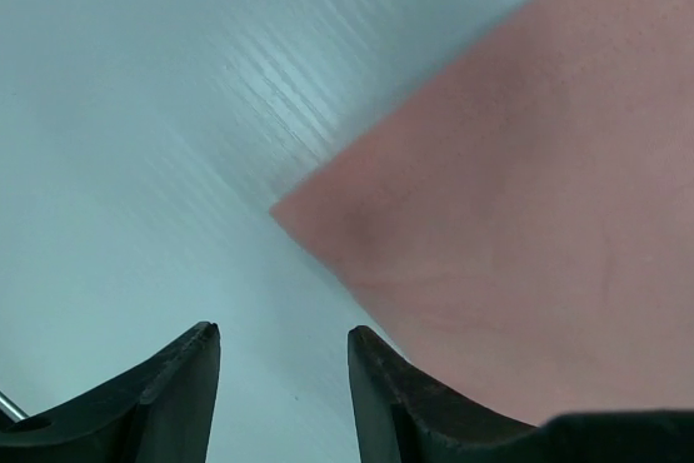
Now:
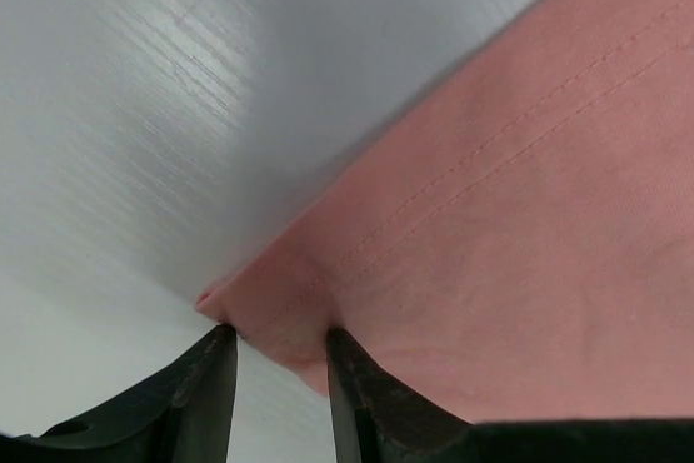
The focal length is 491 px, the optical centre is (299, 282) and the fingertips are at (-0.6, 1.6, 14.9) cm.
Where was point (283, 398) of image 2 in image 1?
[326, 314]
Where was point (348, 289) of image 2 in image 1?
[389, 212]
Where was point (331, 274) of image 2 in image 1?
[375, 199]
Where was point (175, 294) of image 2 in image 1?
[252, 199]
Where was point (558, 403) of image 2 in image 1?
[576, 340]
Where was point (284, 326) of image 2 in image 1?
[335, 239]
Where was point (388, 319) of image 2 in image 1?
[422, 243]
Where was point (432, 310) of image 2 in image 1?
[466, 234]
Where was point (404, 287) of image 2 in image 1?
[445, 209]
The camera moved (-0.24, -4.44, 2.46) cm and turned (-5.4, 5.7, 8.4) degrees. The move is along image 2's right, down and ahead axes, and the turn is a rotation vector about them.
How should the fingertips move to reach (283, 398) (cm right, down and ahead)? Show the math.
In image 1: (326, 314)
Lens distortion: small
With the camera's turn undone = (326, 314) rotated by (5.4, -5.7, -8.4) degrees = (278, 267)
Parallax in y = 267 - 398 = -131 px
Pixels from centre = 267 - 282 = -15 px
Depth = (focal length * move down - pixels from centre * move ahead) / parallax = (491 * (-4.44) - (-15) * 2.46) / (-131) = (-2180.04 - (-36.9)) / (-131) = -2143.14 / (-131) = 16.4 cm
Right of the camera = (x - centre x) * depth / focal length = (283 - 299) * 16.4 / 491 = -0.5 cm
Down from the camera = (y - centre y) * depth / focal length = (398 - 282) * 16.4 / 491 = 3.9 cm
From the fingertips = (right, down, depth) - fingertips = (-0.5, 3.9, 16.4) - (-0.6, 1.6, 14.9) = (0.1, 2.3, 1.5) cm
Between the fingers? no
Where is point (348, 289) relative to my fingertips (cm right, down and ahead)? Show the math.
In image 1: (389, 212)
Lens distortion: small
With the camera's turn undone = (389, 212) rotated by (5.4, -5.7, -8.4) degrees = (326, 156)
Parallax in y = 156 - 289 = -133 px
Pixels from centre = 156 - 282 = -126 px
Depth = (focal length * move down - pixels from centre * move ahead) / parallax = (491 * (-4.44) - (-126) * 2.46) / (-133) = (-2180.04 - (-309.96)) / (-133) = -1870.08 / (-133) = 14.1 cm
Right of the camera = (x - centre x) * depth / focal length = (348 - 299) * 14.1 / 491 = 1.4 cm
Down from the camera = (y - centre y) * depth / focal length = (289 - 282) * 14.1 / 491 = 0.2 cm
From the fingertips = (right, down, depth) - fingertips = (1.4, 0.2, 14.1) - (-0.6, 1.6, 14.9) = (2.0, -1.4, -0.8) cm
Between the fingers? maybe
